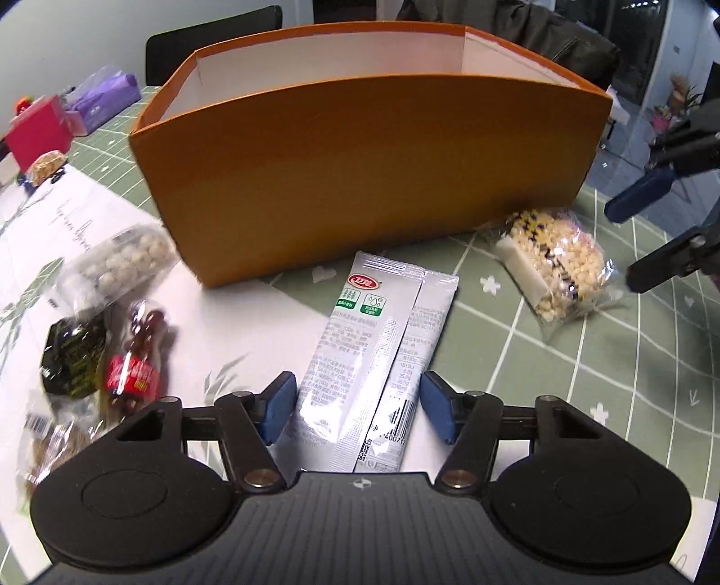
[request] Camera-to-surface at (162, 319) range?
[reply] 171 mm.
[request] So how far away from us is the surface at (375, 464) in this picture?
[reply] 135 mm.
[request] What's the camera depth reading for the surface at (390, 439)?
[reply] 140 mm.
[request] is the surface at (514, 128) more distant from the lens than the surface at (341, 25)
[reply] No.
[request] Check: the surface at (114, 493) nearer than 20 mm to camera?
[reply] No.
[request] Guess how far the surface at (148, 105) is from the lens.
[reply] 131 mm.
